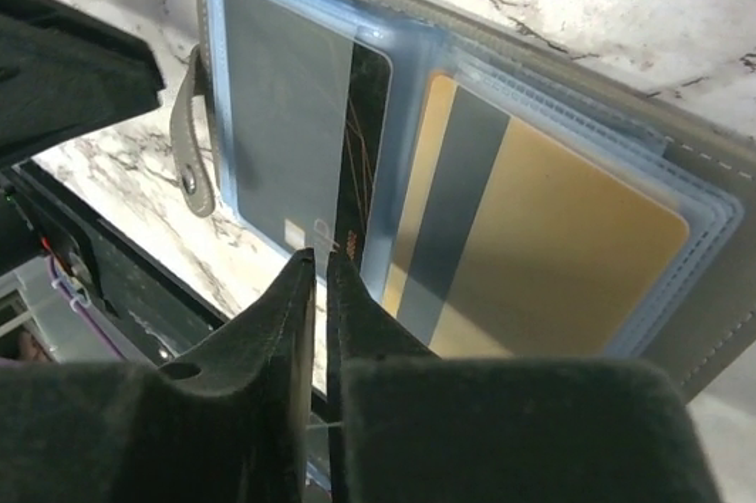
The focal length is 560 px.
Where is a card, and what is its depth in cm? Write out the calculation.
Position in the image: (530, 250)
Endpoints: (407, 193), (624, 320)
Apparent size = √((624 − 407)² + (320 − 193)²) = 251 px
True size ≈ 5.4 cm
Depth = focal length × true size / apparent size = 560 × 5.4 / 251 = 12.0 cm
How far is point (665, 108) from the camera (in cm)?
9.7
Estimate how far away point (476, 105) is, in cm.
11.1
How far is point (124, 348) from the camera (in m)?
0.51
